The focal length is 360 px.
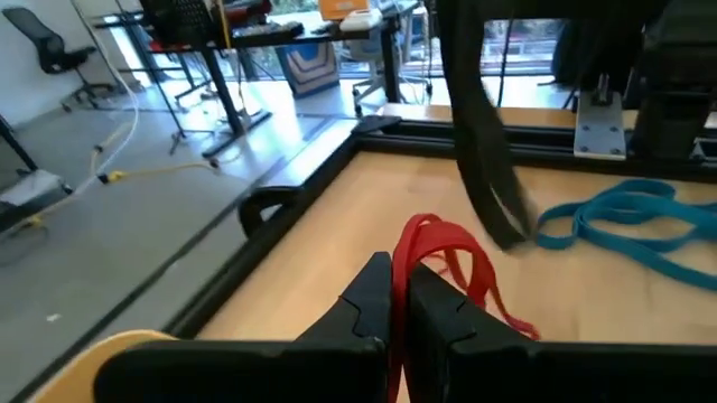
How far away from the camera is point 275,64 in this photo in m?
3.547

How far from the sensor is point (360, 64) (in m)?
3.308

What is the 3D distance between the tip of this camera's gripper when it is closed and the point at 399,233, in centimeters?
27.1

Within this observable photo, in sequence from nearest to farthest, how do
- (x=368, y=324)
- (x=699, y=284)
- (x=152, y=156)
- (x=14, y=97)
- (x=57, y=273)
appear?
(x=368, y=324), (x=699, y=284), (x=57, y=273), (x=152, y=156), (x=14, y=97)

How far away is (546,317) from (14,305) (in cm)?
225.7

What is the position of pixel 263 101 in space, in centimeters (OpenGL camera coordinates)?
(-92.6, 98.0, -341.6)

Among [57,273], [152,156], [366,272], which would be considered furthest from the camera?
[152,156]

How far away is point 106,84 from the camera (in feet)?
13.032

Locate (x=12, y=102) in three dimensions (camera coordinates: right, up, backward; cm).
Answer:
(-338.2, 99.5, -348.4)

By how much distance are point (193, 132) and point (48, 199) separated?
1116mm

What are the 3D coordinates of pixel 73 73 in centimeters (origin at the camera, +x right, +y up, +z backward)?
(-309.5, 141.4, -384.7)

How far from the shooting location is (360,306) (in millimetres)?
71

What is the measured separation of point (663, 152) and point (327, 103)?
2976 millimetres

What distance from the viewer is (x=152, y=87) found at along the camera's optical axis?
4.050m

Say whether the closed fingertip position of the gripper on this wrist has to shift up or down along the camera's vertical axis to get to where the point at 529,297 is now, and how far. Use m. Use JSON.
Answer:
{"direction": "down", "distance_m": 0.055}

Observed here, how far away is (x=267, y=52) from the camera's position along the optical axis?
137.60 inches

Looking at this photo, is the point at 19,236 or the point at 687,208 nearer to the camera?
the point at 687,208

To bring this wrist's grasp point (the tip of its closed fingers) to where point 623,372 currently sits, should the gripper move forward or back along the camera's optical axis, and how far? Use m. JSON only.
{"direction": "back", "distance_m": 0.075}

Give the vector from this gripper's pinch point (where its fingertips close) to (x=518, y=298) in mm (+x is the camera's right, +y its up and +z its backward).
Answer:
(116, -56, -183)

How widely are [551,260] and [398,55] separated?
6.282 ft

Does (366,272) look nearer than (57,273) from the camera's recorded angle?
Yes

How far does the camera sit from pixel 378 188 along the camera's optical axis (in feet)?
1.476

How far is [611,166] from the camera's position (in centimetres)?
39.2

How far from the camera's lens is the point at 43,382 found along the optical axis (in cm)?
129.7

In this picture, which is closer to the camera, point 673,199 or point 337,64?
point 673,199

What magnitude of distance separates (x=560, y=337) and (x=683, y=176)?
0.809 ft

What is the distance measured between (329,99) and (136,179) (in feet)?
5.461
